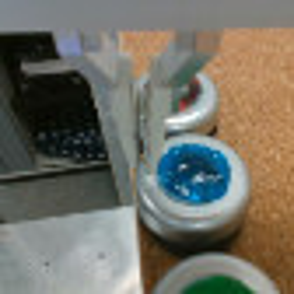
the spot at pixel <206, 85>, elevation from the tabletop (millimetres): 37
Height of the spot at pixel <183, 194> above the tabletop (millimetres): 42
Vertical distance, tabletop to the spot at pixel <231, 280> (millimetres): 38
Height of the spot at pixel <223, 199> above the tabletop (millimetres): 37
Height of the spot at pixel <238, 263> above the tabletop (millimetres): 33
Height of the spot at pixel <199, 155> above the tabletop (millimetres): 43
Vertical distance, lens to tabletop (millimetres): 214
